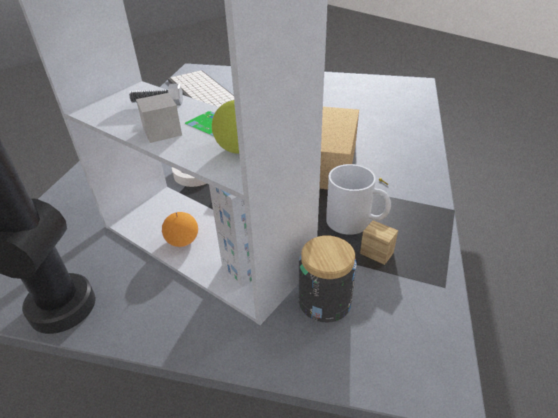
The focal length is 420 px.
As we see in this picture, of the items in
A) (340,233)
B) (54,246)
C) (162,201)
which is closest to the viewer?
(54,246)

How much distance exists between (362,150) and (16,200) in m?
0.779

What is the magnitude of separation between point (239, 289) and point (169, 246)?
18.0 cm

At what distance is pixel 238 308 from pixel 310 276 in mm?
148

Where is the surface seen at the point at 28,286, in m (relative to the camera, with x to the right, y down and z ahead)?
(-0.373, 0.116, 0.628)

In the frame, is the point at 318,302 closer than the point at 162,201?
Yes

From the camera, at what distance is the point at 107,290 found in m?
0.736

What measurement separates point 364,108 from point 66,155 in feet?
5.735

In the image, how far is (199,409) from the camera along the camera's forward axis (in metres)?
1.192

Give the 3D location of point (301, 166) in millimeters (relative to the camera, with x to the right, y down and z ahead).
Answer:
(32, -60, 588)

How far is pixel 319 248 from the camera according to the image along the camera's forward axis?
0.637 meters

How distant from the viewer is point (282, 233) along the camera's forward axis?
2.023 ft

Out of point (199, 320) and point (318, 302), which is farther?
point (199, 320)

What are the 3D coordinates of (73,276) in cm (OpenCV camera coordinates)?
(-34.9, 11.5, 71.5)

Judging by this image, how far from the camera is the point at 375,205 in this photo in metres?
0.898

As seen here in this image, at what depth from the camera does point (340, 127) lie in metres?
0.971

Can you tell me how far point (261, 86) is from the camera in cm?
45.0

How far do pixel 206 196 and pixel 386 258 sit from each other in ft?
1.358

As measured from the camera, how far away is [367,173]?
2.690 feet

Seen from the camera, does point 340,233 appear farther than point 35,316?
Yes

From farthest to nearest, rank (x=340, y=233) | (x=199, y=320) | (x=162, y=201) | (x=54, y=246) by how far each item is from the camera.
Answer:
(x=162, y=201), (x=340, y=233), (x=199, y=320), (x=54, y=246)

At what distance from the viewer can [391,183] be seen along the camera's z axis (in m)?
0.960

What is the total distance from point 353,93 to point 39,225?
1.029 metres
